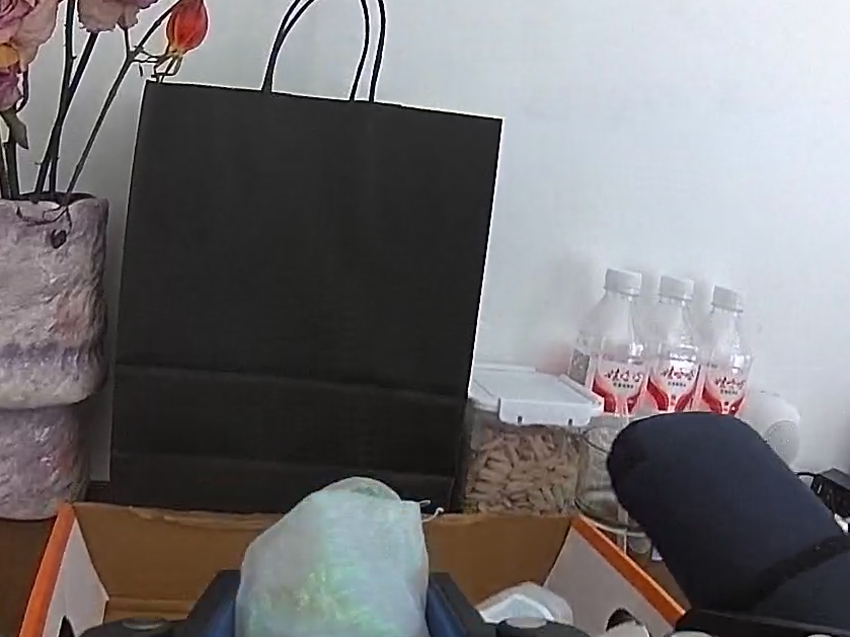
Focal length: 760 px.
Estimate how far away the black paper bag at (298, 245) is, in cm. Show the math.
Real span ≈ 24.8 cm
Endpoints: (127, 228), (484, 265)
Span in pixels = √((484 − 127)² + (265 − 228)²) = 359 px
Depth = focal length × real span / span in pixels = 760 × 24.8 / 359 = 52.5 cm
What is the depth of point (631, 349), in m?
0.628
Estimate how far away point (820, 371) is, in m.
0.714
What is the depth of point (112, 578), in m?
0.437
